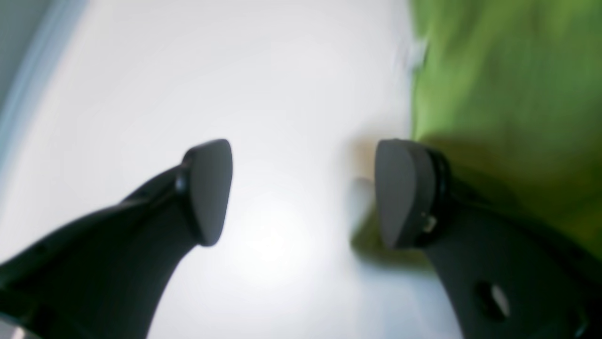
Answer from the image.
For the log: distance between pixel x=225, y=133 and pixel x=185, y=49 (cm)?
9.6 centimetres.
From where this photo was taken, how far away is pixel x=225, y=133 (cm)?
21.0 centimetres.
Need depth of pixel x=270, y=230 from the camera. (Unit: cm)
18.7 centimetres.
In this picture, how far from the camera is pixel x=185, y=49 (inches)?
9.2 inches.
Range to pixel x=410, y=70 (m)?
0.162 metres.
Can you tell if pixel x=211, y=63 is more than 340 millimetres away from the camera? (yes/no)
No.
